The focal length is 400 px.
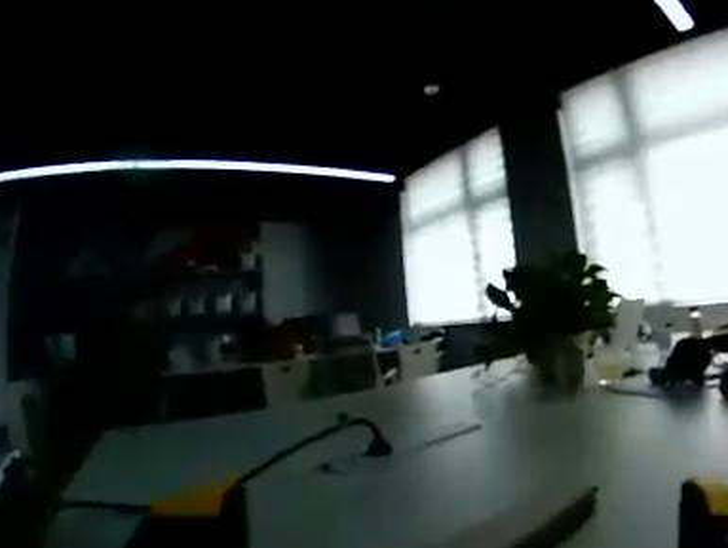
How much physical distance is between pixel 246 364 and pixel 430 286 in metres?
2.17

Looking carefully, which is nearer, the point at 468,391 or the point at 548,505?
the point at 548,505

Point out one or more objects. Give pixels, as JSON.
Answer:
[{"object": "windows", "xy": [711, 176]}]

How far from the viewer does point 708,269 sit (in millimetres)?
1740

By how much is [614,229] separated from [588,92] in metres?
1.13

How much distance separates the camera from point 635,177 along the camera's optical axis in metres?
2.19

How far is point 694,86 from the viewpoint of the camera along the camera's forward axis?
1.70 meters

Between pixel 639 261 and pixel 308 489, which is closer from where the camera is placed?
pixel 308 489

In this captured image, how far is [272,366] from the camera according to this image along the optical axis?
284.1cm

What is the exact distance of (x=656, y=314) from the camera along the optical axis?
2.02 metres

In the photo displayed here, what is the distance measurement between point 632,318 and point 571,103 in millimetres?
2084

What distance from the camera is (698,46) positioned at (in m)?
1.61

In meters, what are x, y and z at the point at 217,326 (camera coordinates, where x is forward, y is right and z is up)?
(4.610, -1.811, -0.581)

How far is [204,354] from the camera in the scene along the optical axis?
2.94 metres

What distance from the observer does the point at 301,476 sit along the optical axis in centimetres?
52.1

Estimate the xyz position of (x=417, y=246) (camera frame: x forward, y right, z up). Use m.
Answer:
(4.445, 0.592, 0.310)

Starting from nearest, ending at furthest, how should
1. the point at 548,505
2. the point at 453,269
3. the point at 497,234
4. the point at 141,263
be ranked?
1. the point at 548,505
2. the point at 497,234
3. the point at 453,269
4. the point at 141,263

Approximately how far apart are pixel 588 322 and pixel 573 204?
203.2 centimetres
